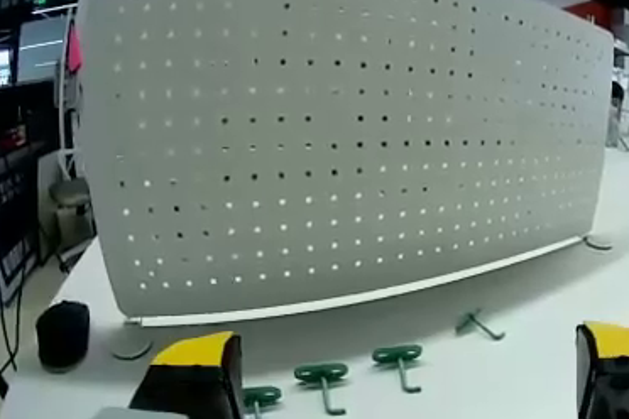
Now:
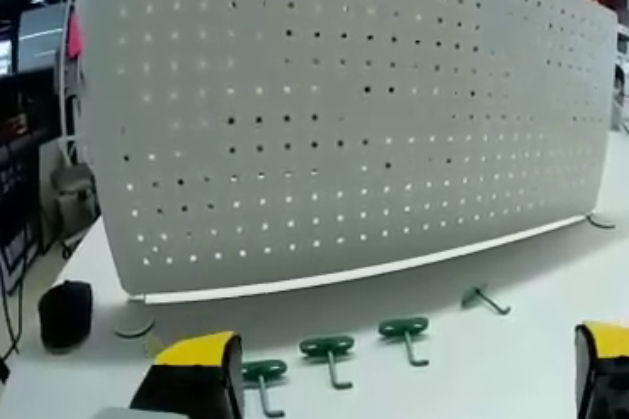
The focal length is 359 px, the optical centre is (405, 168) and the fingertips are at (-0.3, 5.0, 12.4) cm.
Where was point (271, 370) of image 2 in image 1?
[266, 396]
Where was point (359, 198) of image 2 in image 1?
[353, 225]
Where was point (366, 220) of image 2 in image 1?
[360, 247]
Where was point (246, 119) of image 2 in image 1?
[240, 146]
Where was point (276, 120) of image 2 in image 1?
[270, 148]
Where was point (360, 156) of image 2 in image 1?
[354, 184]
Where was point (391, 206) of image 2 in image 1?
[385, 233]
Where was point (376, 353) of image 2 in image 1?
[370, 380]
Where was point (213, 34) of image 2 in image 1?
[208, 61]
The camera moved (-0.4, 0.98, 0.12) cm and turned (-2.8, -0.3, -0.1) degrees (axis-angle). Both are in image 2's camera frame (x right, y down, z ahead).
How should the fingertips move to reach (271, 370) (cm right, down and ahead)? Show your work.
Match in image 1: (266, 396)
Lens distortion: too large to triangulate
Depth by eye ≈ 22.3 cm
Right of the camera ≈ -10.0 cm
Down from the camera ≈ 15.1 cm
Offset = (right, down, depth) - fingertips = (-10.0, 15.1, 22.3) - (-0.3, 5.0, 12.4) = (-9.7, 10.1, 9.9) cm
Is that point where the fingertips would close? no
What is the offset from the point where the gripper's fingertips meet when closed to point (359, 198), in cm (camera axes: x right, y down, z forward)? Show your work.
Match in image 1: (353, 225)
Lens distortion: small
With the camera's turn undone = (353, 225) rotated by (2.8, 0.3, 0.1) degrees = (355, 207)
Parallax in y = 207 - 198 = 9 px, too small to triangulate
Depth by eye ≈ 36.4 cm
Right of the camera = (x - centre x) × depth / focal length = (359 - 405) × 36.4 / 359 = -4.7 cm
Down from the camera = (y - centre y) × depth / focal length = (198 - 168) × 36.4 / 359 = 3.0 cm
Offset = (right, down, depth) - fingertips = (-4.7, 3.0, 36.4) - (-0.3, 5.0, 12.4) = (-4.4, -2.0, 24.0) cm
Is that point where the fingertips would close? no
